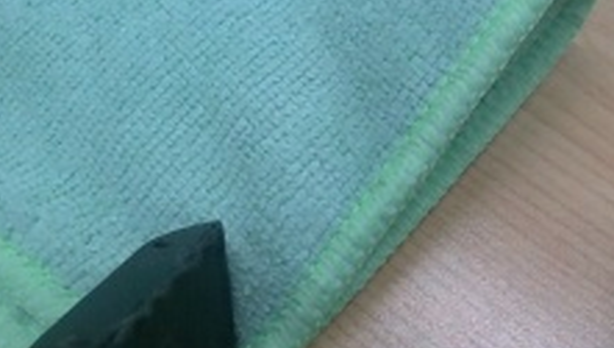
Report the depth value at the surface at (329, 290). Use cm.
The camera is 9.1 cm from the surface at (329, 290).

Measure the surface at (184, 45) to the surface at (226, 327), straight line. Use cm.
It's about 4.9 cm.

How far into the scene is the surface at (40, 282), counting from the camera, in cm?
The camera is 10.3 cm from the surface at (40, 282).

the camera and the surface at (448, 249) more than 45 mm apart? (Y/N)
Y.

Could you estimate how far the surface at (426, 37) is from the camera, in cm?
I'd say 10.5 cm.

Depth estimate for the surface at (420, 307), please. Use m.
The depth is 0.103 m.

